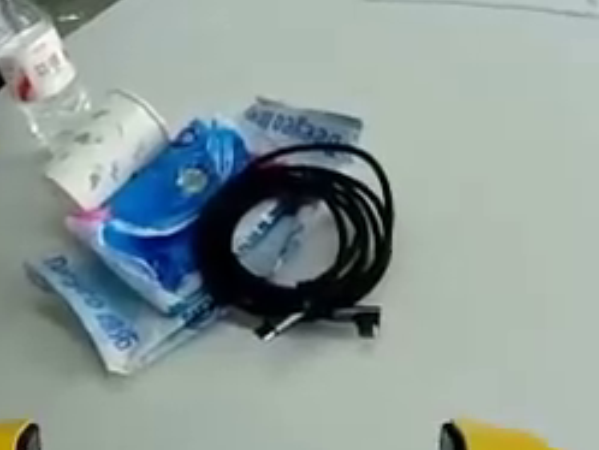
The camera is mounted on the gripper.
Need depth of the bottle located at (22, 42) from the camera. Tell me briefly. The depth is 373 millimetres.
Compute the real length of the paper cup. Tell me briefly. 84 millimetres or so.
